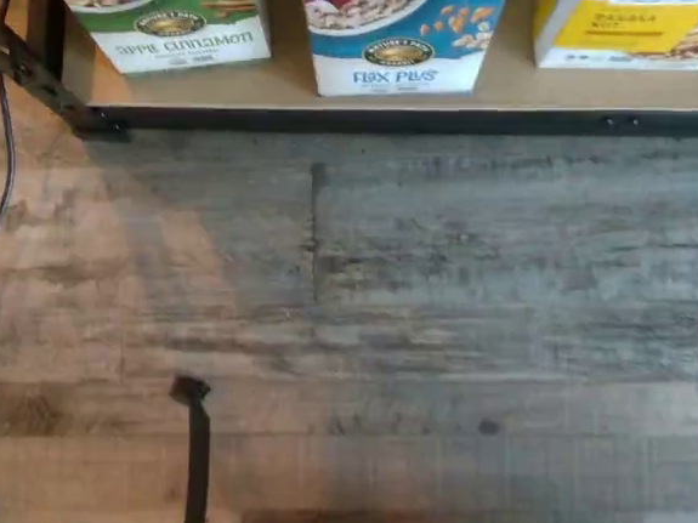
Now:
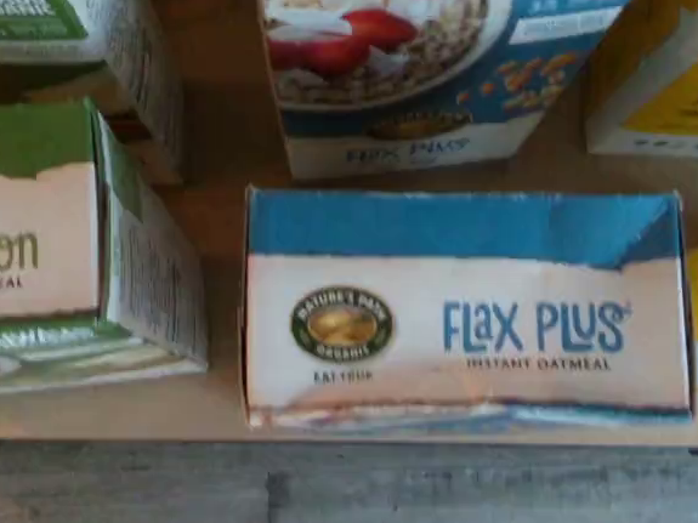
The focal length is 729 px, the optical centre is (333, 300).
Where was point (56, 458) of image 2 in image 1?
[168, 152]
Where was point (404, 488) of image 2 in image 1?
[407, 172]
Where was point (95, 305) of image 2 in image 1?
out of view
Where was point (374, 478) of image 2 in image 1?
[386, 166]
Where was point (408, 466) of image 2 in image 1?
[410, 157]
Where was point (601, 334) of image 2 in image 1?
out of view
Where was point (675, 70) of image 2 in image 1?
out of view
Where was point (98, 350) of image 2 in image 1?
out of view
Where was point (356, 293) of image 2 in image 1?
out of view
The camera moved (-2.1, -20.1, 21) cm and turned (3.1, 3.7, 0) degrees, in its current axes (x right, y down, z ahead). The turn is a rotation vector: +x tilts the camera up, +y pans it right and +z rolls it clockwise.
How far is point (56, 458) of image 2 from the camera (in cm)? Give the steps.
Same point in image 1: (168, 152)
Lens distortion: small
Corrected for the turn = (168, 152) rotated by (-3.1, -3.7, 0) degrees = (120, 191)
Disparity in y = 191 - 458 = -267 px
Pixels from centre = 191 - 300 = -109 px
Depth = (focal length · move down - pixels from centre · move ahead) / disparity = (729 · (-20.1) - (-109) · 21) / (-267) = (-14652.9 - (-2289)) / (-267) = -12363.9 / (-267) = 46.3 cm
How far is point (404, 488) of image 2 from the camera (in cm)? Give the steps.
Same point in image 1: (407, 172)
Lens distortion: small
Corrected for the turn = (407, 172) rotated by (-3.1, -3.7, 0) degrees = (359, 213)
Disparity in y = 213 - 488 = -275 px
Pixels from centre = 213 - 300 = -87 px
Depth = (focal length · move down - pixels from centre · move ahead) / disparity = (729 · (-20.1) - (-87) · 21) / (-275) = (-14652.9 - (-1827)) / (-275) = -12825.9 / (-275) = 46.6 cm
